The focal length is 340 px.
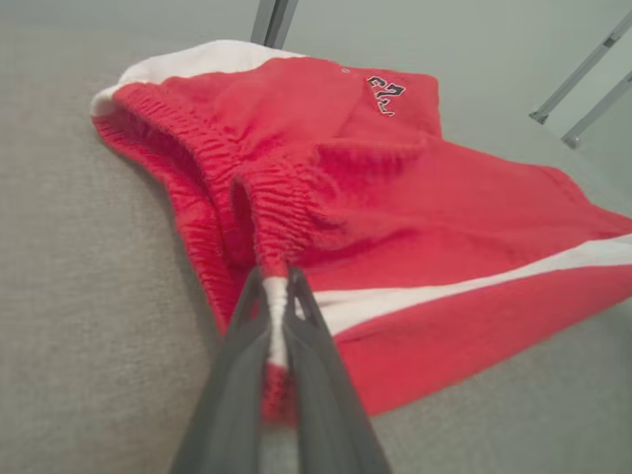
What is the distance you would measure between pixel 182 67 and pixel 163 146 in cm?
8.1

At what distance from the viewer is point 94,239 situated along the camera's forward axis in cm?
13.6

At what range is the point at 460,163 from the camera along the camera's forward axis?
0.28 m

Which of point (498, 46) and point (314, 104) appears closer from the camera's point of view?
point (314, 104)

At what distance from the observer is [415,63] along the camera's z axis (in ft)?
2.70

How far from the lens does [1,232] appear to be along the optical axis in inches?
4.79

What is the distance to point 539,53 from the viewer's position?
38.22 inches

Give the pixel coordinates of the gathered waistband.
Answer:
(255, 194)

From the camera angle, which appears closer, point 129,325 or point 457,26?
point 129,325

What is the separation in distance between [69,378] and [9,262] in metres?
0.05

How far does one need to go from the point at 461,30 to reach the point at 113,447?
96.5 cm

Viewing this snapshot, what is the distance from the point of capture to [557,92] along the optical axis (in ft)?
3.82

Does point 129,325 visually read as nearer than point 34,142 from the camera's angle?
Yes

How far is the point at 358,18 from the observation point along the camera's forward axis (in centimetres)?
67.8

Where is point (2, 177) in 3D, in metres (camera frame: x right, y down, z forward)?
(-0.138, -0.027, 0.136)

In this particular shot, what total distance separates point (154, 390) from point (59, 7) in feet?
1.91

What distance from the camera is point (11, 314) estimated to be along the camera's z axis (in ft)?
0.35

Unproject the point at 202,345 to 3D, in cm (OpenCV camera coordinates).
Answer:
(-4.4, 4.3, 12.9)
